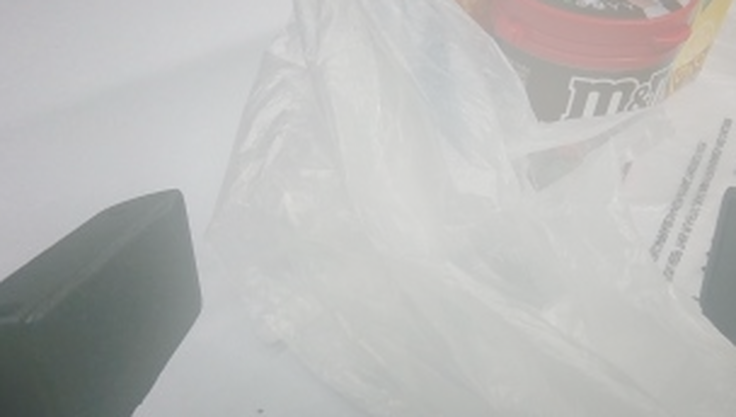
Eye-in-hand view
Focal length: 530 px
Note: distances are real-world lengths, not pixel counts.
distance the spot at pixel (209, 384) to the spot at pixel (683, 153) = 0.21 meters.
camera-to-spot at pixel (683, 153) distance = 0.22 meters.
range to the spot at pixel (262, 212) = 0.17 meters.
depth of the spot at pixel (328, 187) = 0.17 meters.
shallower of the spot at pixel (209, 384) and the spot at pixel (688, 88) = The spot at pixel (209, 384).
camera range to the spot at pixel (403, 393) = 0.15 meters.
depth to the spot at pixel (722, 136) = 0.22 meters.
